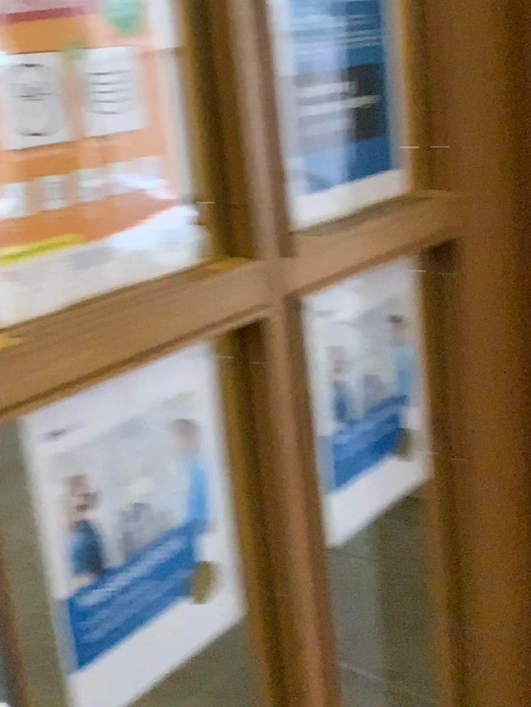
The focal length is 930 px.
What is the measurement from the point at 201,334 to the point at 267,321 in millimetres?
97

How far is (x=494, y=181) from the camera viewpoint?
1.17m

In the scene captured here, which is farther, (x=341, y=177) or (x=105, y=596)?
(x=341, y=177)

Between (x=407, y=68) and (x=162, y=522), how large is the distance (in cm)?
58

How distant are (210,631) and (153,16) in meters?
0.58

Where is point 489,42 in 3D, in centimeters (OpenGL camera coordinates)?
(27, 38, -112)

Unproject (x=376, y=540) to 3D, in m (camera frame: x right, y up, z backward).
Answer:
(0.23, -0.39, -2.01)

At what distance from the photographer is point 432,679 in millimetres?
1618

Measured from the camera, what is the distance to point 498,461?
4.22ft

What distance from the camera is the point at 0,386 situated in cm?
68

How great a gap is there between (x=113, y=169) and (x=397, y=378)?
1.64 ft

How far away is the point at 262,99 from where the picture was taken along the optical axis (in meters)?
0.84

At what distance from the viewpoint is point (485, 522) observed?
1.29 metres

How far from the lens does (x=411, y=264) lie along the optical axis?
3.57 ft

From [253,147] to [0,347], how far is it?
12.3 inches

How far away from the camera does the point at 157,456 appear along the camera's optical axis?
2.74ft

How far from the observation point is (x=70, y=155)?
714 millimetres

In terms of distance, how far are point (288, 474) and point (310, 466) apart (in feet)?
0.09

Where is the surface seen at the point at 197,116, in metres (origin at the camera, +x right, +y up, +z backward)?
(-0.07, 0.23, -0.88)
